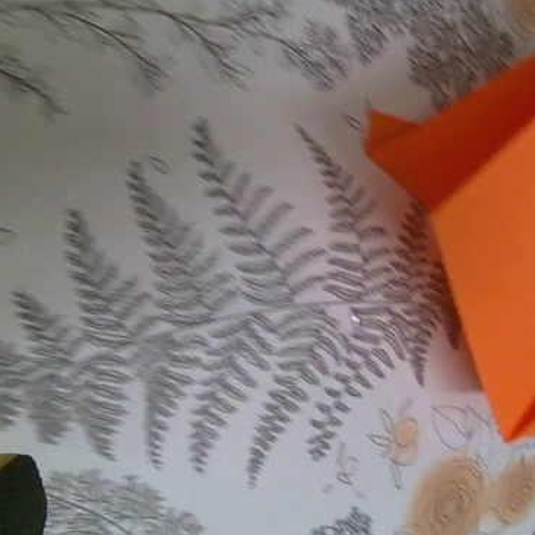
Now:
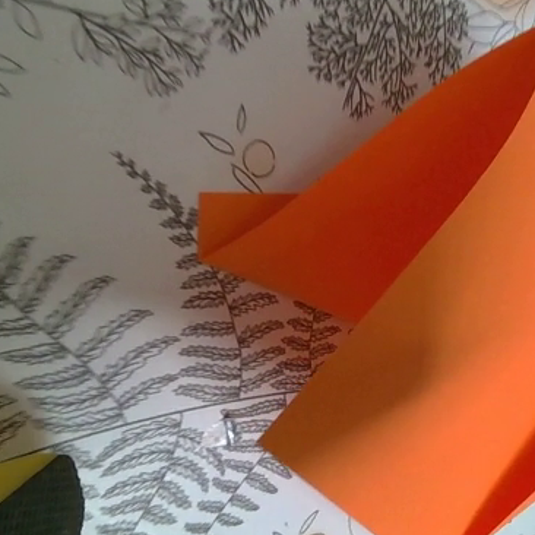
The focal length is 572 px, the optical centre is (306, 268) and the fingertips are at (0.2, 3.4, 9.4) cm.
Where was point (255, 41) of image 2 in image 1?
[378, 60]
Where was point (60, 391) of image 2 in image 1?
[258, 275]
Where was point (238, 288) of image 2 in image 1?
[364, 220]
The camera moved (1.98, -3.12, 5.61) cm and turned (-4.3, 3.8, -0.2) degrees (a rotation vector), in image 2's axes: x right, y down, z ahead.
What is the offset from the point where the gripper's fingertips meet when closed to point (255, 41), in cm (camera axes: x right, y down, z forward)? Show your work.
In image 1: (378, 60)
Lens distortion: small
Without the rotation = (378, 60) rotated by (4.3, -3.8, 0.2) degrees = (342, 12)
Disparity in x = 342 - 255 = 87 px
Pixels from centre = 342 - 306 = 36 px
Depth = (focal length × move right - pixels from centre × move ahead) / disparity = (572 × 1.98 - 36 × 5.61) / 87 = (1132.56 - 201.96) / 87 = 930.6 / 87 = 10.7 cm
Right of the camera = (x - centre x) × depth / focal length = (255 - 306) × 10.7 / 572 = -1.0 cm
Down from the camera = (y - centre y) × depth / focal length = (41 - 268) × 10.7 / 572 = -4.2 cm
Offset = (right, down, depth) - fingertips = (-1.0, -4.2, 10.7) - (0.2, 3.4, 9.4) = (-1.2, -7.6, 1.3) cm
Would the fingertips close on that exact spot? no
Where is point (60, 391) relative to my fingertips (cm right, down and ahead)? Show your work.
In image 1: (258, 275)
Lens distortion: small
Without the rotation = (258, 275) rotated by (4.3, -3.8, 0.2) degrees = (219, 232)
Disparity in x = 219 - 60 = 159 px
Pixels from centre = 219 - 306 = -87 px
Depth = (focal length × move right - pixels from centre × move ahead) / disparity = (572 × 1.98 - (-87) × 5.61) / 159 = (1132.56 - (-488.07)) / 159 = 1620.63 / 159 = 10.2 cm
Right of the camera = (x - centre x) × depth / focal length = (60 - 306) × 10.2 / 572 = -4.4 cm
Down from the camera = (y - centre y) × depth / focal length = (391 - 268) × 10.2 / 572 = 2.2 cm
Offset = (right, down, depth) - fingertips = (-4.4, 2.2, 10.2) - (0.2, 3.4, 9.4) = (-4.6, -1.2, 0.8) cm
Would the fingertips close on that exact spot? maybe
